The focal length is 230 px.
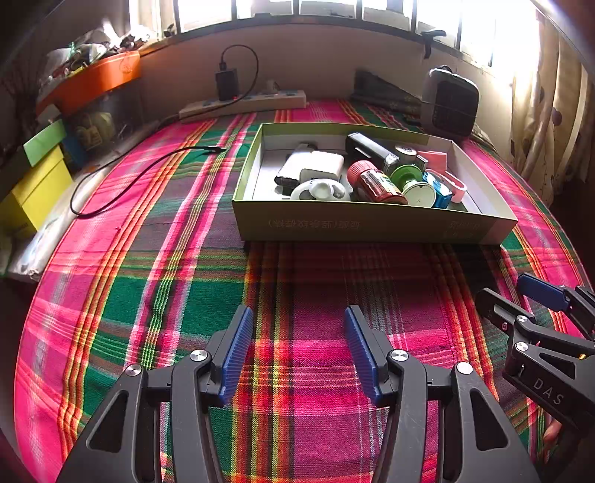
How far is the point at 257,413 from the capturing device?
9.2 cm

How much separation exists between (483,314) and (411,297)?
60 mm

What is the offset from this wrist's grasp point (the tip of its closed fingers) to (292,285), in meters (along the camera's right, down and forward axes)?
(-0.002, -0.015, 0.008)

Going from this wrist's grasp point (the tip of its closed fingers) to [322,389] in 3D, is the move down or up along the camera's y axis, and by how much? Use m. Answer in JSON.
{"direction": "down", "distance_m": 0.034}

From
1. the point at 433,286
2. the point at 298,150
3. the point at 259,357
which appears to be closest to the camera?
the point at 259,357

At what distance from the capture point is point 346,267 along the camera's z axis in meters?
0.146

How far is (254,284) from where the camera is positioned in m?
0.139

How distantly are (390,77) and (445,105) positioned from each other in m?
0.201

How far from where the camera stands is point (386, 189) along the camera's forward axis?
14.7 centimetres

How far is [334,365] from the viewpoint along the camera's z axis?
0.108 meters

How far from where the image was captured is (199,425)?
0.045 m

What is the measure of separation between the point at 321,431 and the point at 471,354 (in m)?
0.102

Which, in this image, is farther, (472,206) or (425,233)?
(472,206)

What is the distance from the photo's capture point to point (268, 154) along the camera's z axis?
24.1 cm

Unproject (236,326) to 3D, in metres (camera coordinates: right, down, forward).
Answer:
(-0.026, 0.032, 0.095)

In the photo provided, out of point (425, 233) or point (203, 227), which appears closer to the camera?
point (425, 233)

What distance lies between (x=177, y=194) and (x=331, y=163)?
15.2 centimetres

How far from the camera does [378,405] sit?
62 mm

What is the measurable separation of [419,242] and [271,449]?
0.167 m

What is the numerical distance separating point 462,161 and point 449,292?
18.1cm

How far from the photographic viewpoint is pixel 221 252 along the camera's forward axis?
0.510 ft

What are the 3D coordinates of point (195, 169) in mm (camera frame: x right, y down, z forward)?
(-116, -96, 232)

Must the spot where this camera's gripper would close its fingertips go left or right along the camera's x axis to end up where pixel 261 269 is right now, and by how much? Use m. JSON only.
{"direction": "left", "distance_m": 0.022}

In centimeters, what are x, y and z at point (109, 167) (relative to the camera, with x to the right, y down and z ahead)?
(-32.9, -15.0, 28.0)

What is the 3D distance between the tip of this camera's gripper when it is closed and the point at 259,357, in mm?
34

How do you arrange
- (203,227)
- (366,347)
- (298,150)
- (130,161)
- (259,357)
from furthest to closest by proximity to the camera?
(130,161) > (298,150) > (203,227) > (259,357) > (366,347)

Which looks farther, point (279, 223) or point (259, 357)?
point (279, 223)
